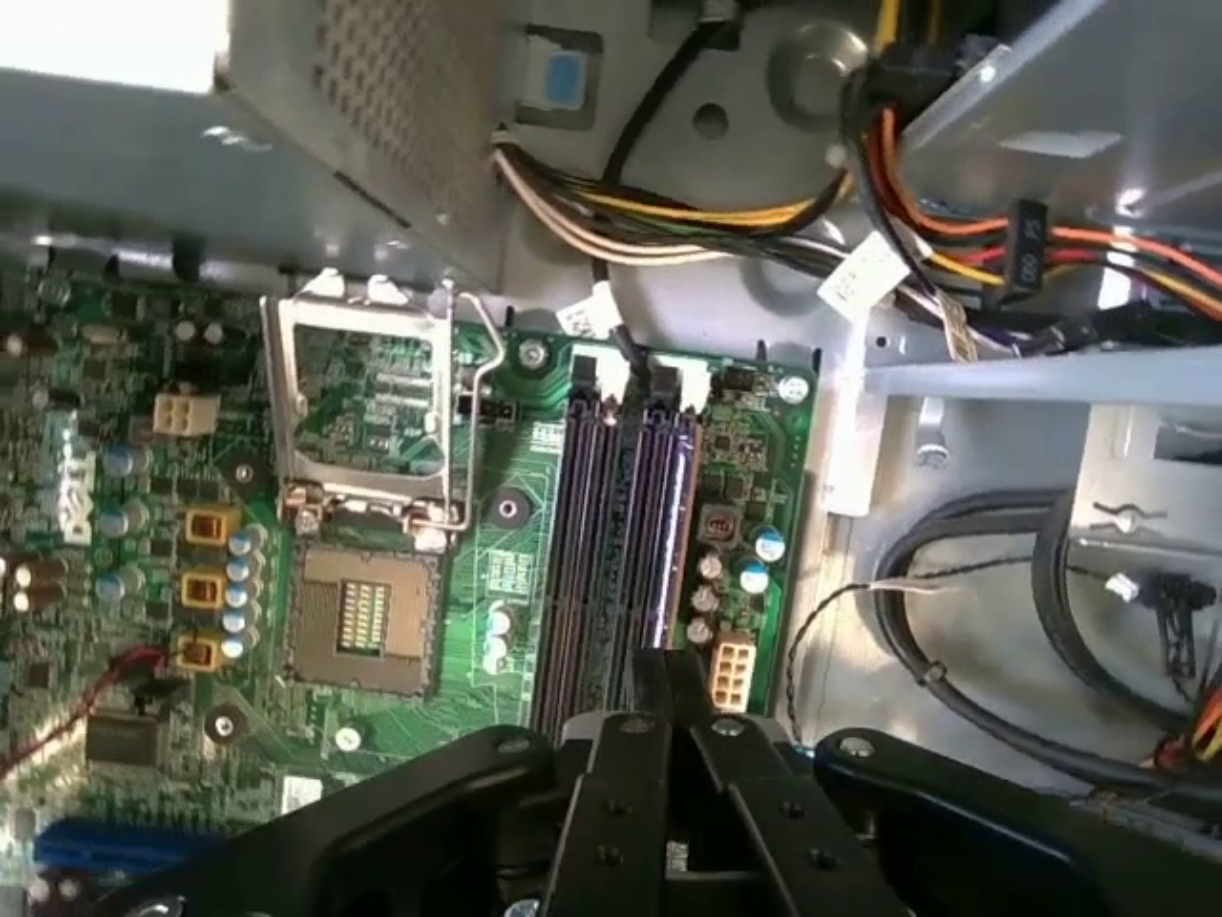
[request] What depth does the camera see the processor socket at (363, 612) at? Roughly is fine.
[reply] Roughly 8 inches
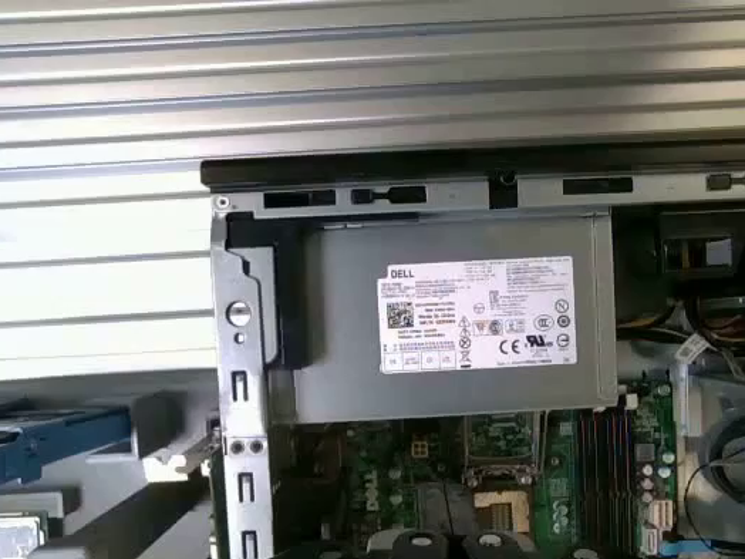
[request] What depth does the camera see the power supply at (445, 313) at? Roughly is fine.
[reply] Roughly 9 inches
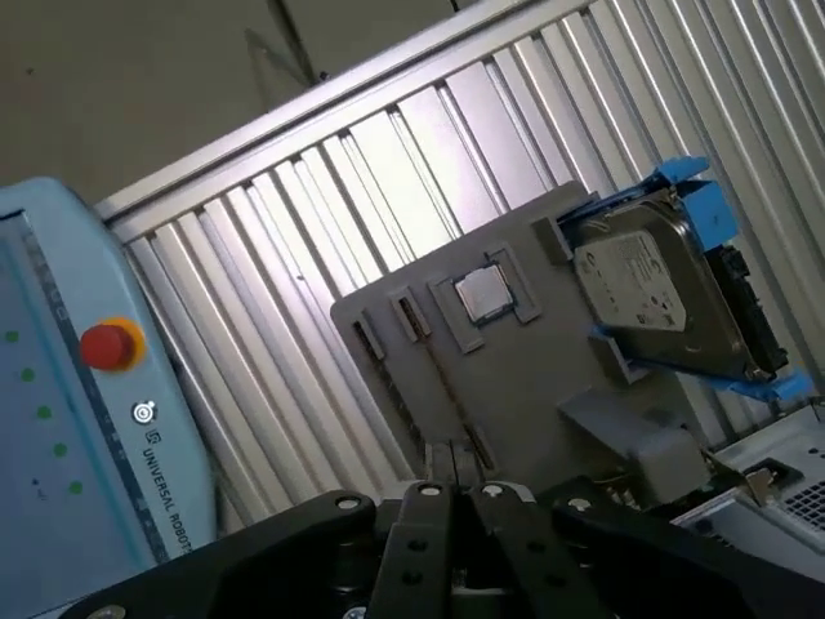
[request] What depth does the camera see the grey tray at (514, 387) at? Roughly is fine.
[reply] Roughly 15 inches
